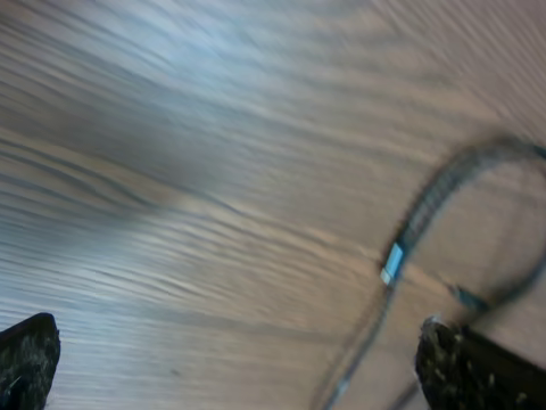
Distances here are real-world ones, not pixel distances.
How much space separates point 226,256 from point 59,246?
0.289 ft

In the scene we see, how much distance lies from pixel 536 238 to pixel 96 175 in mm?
389

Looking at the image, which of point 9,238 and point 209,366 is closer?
point 9,238

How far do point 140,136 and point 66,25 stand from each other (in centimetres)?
5.2

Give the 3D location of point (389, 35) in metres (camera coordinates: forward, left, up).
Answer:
(0.208, -0.064, 0.093)

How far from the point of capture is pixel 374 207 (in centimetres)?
25.3

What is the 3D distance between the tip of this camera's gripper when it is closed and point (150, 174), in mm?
106

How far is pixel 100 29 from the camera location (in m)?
0.143

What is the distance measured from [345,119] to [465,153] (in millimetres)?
113

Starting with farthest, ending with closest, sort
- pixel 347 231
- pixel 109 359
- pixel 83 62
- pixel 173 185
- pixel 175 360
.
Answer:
pixel 347 231 → pixel 175 360 → pixel 109 359 → pixel 173 185 → pixel 83 62

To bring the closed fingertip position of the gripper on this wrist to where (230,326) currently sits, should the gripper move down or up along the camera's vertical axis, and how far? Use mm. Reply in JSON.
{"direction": "down", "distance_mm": 44}

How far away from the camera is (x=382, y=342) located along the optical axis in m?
0.319

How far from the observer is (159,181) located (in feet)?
0.584

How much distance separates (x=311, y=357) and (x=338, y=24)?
0.228 metres

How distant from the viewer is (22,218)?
15.5 cm

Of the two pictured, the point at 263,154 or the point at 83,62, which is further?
the point at 263,154

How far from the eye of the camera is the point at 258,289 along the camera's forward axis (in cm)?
23.4

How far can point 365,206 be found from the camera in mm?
249

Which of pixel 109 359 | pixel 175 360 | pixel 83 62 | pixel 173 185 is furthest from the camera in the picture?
pixel 175 360

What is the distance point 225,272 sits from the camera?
0.713 ft

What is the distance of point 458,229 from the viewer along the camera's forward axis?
30.5 centimetres

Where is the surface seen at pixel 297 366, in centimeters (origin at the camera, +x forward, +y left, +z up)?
(28.1, -1.8, -12.2)

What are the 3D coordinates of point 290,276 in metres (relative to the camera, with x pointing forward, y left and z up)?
(0.242, -0.011, -0.046)

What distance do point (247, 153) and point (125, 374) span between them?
0.149m

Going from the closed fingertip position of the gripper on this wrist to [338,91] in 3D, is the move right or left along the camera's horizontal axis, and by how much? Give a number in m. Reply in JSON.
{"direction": "right", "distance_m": 0.044}

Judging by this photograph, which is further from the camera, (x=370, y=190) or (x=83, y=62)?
(x=370, y=190)

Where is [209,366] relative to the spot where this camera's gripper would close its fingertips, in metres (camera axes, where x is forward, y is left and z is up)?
(0.146, 0.033, -0.072)
